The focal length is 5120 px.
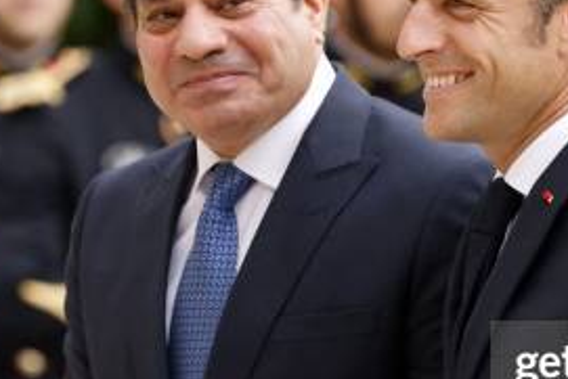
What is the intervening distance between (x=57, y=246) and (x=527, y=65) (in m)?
5.24

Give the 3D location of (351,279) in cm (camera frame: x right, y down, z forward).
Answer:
(9, 12, 664)

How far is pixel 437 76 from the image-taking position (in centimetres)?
615

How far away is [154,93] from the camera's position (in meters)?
6.89

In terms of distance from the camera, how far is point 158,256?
22.7 ft

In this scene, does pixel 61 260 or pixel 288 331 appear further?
pixel 61 260

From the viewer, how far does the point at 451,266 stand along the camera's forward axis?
6.54m

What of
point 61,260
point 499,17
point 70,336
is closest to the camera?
point 499,17

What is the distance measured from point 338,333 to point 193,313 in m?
0.29

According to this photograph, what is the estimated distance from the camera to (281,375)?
6.59 metres

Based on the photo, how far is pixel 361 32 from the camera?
11.4 m

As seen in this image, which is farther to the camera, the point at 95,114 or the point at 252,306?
the point at 95,114

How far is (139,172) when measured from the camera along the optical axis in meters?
7.31

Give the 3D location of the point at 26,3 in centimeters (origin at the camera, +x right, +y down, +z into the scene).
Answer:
(-59, -43, 1174)

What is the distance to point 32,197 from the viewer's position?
1136 cm

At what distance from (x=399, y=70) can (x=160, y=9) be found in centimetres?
452

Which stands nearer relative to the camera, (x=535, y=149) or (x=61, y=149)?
(x=535, y=149)

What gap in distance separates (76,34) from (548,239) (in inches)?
294

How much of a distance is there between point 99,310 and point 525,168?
1.08 m

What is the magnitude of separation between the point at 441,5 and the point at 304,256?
0.63m

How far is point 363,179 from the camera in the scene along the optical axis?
22.3ft

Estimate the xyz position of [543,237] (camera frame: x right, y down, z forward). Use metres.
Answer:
(0.30, 0.06, 5.95)

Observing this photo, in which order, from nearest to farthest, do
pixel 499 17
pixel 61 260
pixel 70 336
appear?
pixel 499 17 → pixel 70 336 → pixel 61 260
